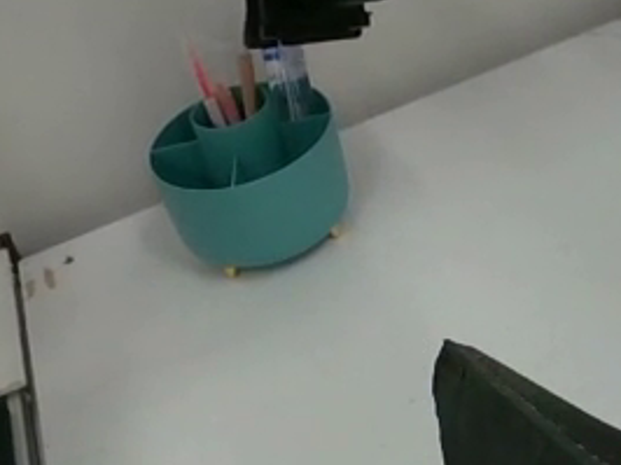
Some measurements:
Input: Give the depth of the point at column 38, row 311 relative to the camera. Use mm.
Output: 752
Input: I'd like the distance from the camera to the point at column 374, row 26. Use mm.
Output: 857
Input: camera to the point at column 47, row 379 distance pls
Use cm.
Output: 68.8
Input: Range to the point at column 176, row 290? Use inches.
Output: 28.9
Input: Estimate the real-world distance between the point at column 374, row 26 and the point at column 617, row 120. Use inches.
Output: 8.9
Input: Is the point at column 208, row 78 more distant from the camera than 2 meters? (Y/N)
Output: N.
